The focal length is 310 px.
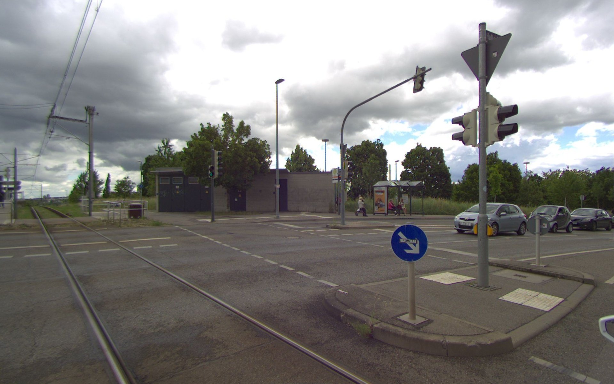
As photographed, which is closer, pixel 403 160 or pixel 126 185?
pixel 403 160

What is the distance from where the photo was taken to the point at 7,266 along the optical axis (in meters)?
7.48

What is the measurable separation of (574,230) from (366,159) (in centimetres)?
2678

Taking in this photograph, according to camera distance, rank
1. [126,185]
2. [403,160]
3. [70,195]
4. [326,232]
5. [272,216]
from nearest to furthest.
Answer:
1. [326,232]
2. [272,216]
3. [403,160]
4. [126,185]
5. [70,195]

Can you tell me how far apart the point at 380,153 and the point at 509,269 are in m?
36.3

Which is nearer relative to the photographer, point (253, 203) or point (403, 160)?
point (253, 203)

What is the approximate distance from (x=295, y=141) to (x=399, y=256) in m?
43.3

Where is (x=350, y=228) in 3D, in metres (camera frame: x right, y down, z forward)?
(1.99, 1.56, 15.12)

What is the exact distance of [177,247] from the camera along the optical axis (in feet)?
31.8

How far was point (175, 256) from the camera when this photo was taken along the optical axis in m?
8.47

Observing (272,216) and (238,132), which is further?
(238,132)

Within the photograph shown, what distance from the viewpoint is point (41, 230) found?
48.2 feet

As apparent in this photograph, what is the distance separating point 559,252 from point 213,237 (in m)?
11.4

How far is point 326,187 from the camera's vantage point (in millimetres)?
27226

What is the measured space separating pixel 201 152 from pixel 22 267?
1554 cm

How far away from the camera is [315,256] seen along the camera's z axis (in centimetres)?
847

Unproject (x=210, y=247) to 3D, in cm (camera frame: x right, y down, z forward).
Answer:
(-304, 159, 969)

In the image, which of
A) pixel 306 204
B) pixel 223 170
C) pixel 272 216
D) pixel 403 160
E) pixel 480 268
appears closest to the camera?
pixel 480 268

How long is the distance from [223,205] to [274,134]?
11.7 m

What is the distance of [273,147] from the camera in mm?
18964

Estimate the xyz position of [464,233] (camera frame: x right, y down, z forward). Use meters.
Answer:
(7.06, 1.70, 14.35)

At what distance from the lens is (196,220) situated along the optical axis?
18241mm

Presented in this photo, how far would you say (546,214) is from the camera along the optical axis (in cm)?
1839
